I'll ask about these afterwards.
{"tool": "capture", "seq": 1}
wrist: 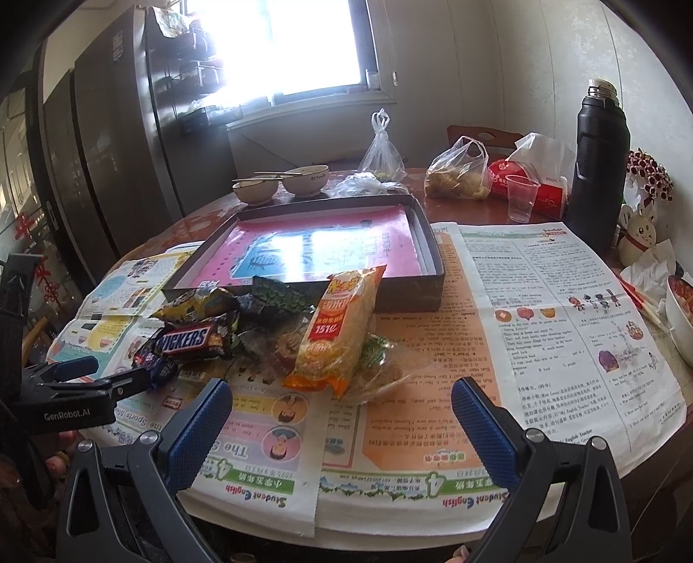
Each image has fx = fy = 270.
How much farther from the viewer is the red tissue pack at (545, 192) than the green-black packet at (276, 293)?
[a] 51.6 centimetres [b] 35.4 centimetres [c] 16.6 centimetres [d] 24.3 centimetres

c

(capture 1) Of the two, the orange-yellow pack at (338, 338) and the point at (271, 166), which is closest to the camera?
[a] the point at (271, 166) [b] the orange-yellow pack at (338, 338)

b

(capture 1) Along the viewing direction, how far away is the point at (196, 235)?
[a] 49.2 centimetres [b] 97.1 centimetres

a

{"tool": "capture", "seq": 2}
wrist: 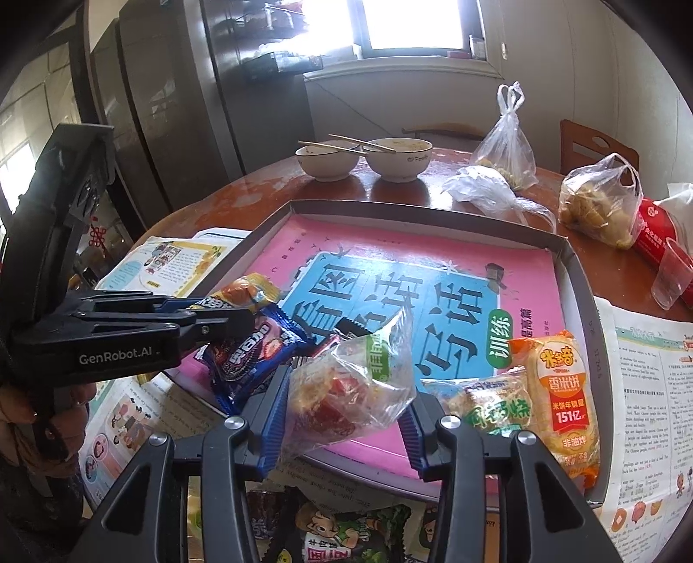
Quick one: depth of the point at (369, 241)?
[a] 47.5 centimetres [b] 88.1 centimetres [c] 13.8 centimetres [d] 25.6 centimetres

d

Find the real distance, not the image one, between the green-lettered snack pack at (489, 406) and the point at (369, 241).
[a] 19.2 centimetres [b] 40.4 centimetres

a

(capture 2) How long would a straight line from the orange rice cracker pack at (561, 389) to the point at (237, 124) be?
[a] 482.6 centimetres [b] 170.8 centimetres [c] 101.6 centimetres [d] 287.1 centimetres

c

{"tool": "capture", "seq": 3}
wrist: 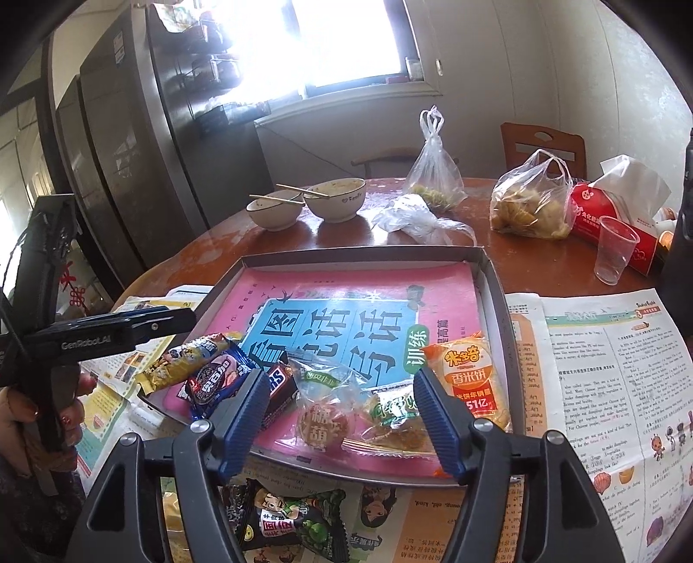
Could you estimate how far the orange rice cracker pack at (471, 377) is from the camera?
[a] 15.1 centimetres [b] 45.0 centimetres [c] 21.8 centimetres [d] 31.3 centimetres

a

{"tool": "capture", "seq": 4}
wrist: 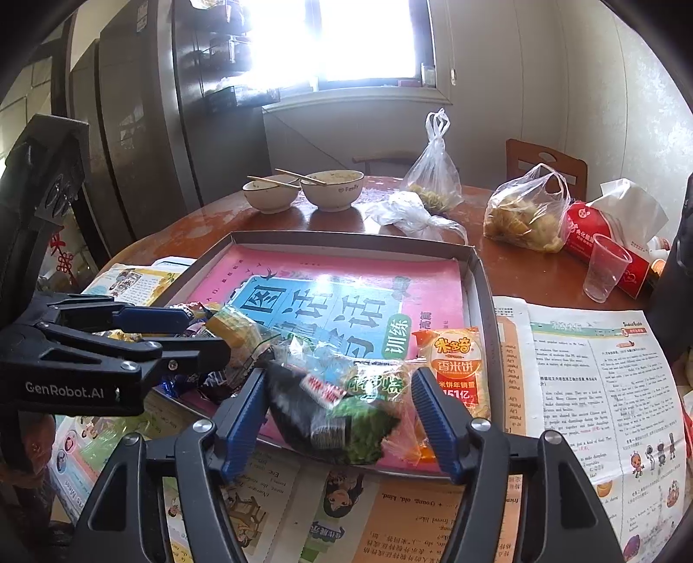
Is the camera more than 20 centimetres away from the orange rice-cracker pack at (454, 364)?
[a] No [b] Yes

a

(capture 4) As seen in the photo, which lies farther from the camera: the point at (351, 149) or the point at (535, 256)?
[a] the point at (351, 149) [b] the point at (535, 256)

a

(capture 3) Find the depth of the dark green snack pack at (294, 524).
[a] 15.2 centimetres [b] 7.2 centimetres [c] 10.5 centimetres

c

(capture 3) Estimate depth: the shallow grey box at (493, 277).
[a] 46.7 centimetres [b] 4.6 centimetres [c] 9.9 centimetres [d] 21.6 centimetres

d

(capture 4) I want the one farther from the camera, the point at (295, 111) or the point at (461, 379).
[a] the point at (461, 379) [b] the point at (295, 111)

b

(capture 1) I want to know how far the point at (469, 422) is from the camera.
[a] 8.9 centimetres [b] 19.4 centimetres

a

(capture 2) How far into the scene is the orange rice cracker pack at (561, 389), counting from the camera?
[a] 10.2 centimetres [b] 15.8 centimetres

a

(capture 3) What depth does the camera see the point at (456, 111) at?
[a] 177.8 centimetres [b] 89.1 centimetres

b

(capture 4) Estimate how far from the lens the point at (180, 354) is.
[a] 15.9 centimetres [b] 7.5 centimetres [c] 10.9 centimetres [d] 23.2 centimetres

c

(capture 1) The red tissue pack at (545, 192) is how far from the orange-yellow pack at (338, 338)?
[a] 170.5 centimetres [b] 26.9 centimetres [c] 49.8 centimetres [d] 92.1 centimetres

c

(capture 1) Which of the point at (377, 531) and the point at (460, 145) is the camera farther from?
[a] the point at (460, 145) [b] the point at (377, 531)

a

